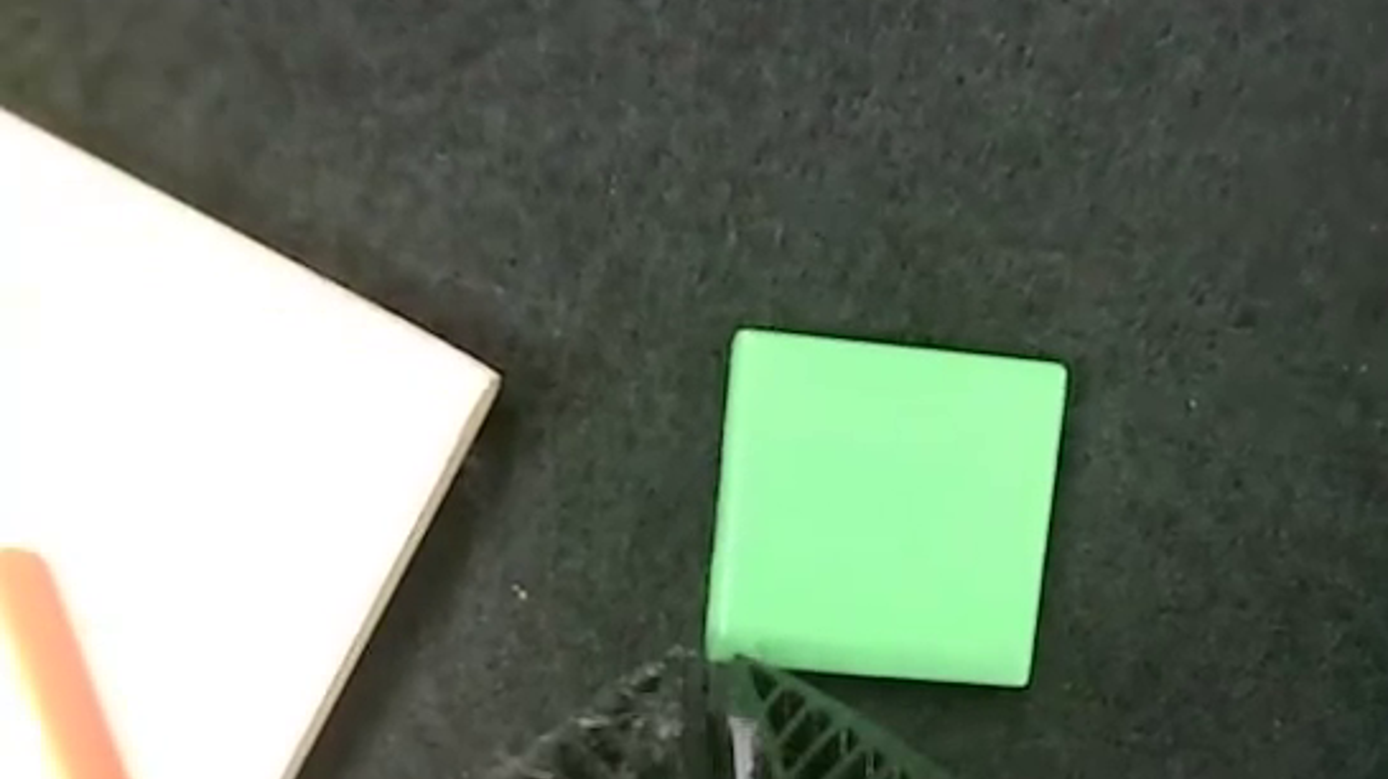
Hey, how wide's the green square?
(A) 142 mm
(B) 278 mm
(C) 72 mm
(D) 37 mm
D
